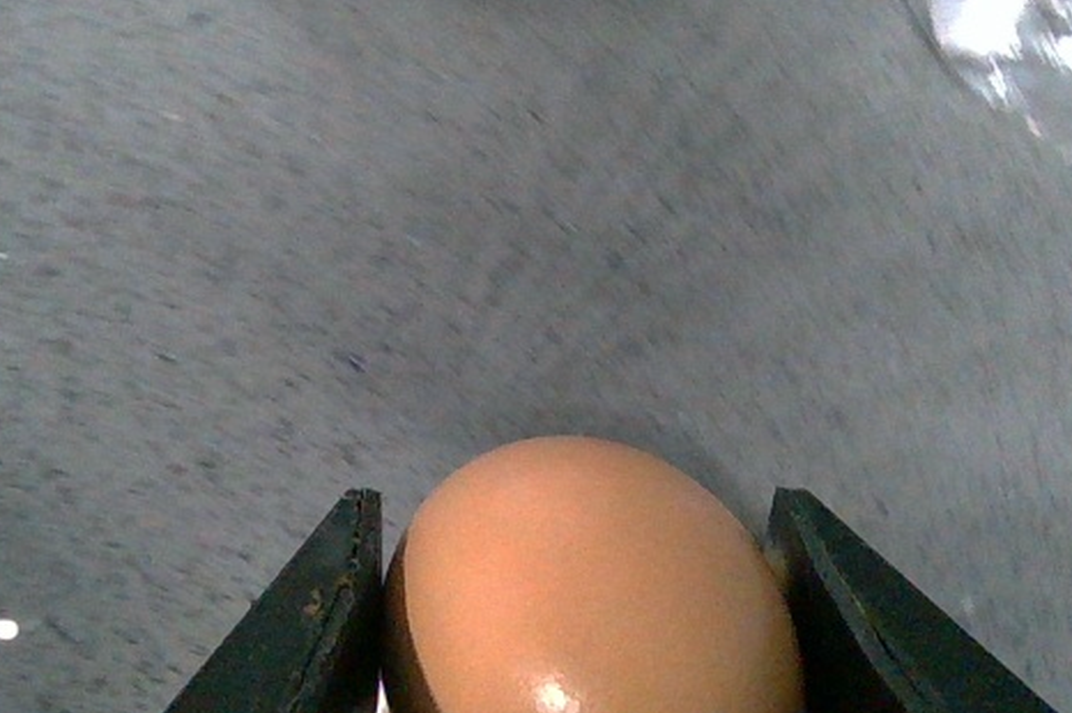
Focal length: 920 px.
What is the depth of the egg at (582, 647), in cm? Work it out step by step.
True size: about 3.8 cm
Edge pixels: (385, 647), (797, 647)
Apparent size = 797 - 385 = 412 px
Distance = focal length * true size / apparent size = 920 * 3.8 / 412 = 8.5 cm
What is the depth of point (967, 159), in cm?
29.5
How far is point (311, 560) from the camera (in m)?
0.09
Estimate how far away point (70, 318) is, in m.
0.25
